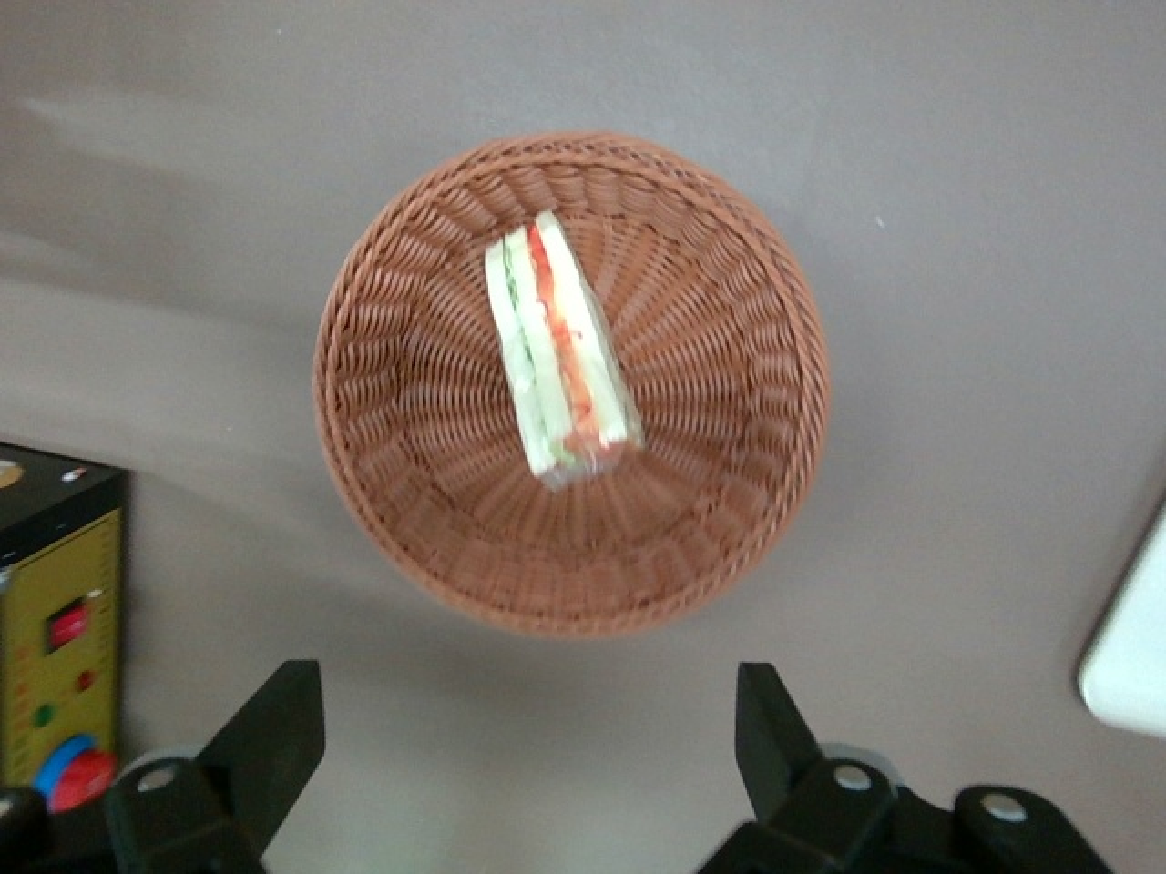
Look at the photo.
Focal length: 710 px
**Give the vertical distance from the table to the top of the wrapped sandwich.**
Roughly 12.9 cm.

